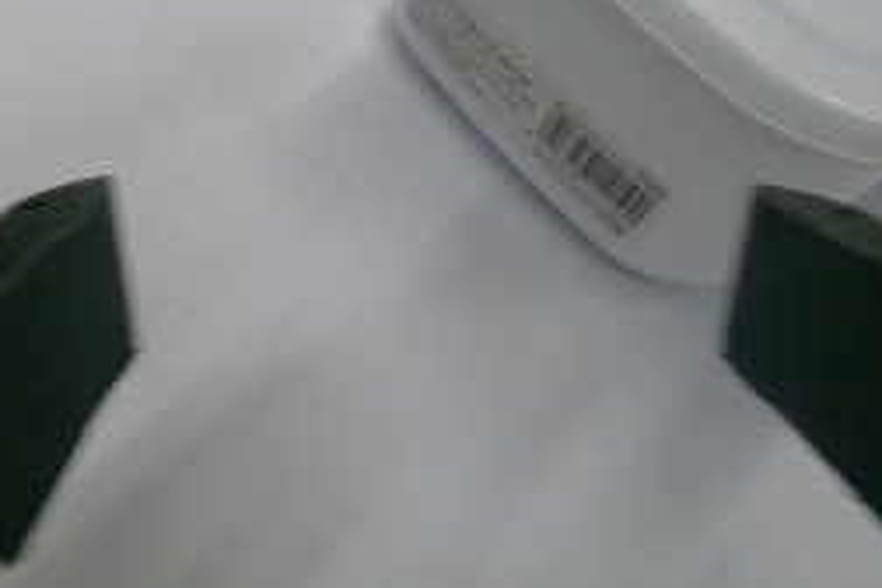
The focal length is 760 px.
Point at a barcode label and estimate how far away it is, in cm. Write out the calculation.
Pixel: (621, 194)
Edges: (546, 115), (647, 216)
Size in the image = sqrt((647 - 546)**2 + (216 - 115)**2) = 143 px
Physical size ~ 2.8 cm
Depth = focal length * physical size / size in the image = 760 * 2.8 / 143 = 14.9 cm
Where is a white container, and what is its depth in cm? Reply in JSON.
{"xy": [726, 5], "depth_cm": 11.3}
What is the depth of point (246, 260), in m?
0.15
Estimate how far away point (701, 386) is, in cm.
15.2
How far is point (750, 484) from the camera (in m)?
0.14
